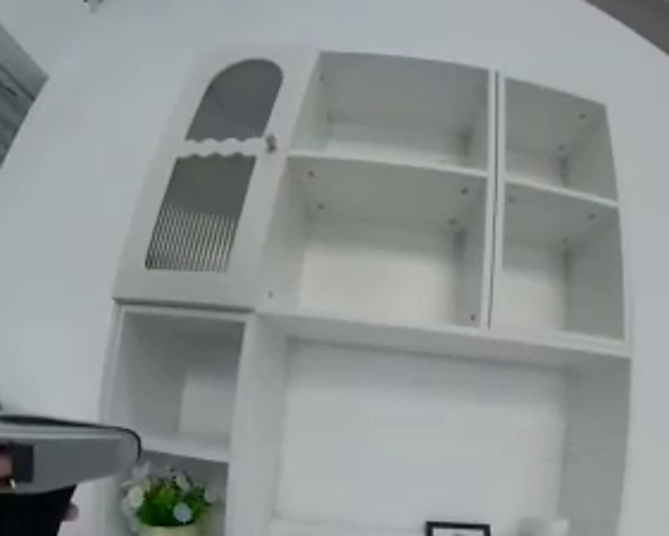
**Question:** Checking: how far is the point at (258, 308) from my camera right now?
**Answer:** 62 centimetres.

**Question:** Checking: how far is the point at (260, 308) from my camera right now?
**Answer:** 62 centimetres.

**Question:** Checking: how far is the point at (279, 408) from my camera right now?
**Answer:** 76 centimetres.

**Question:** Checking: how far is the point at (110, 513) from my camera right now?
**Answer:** 54 centimetres.

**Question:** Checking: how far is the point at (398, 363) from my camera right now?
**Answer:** 79 centimetres.

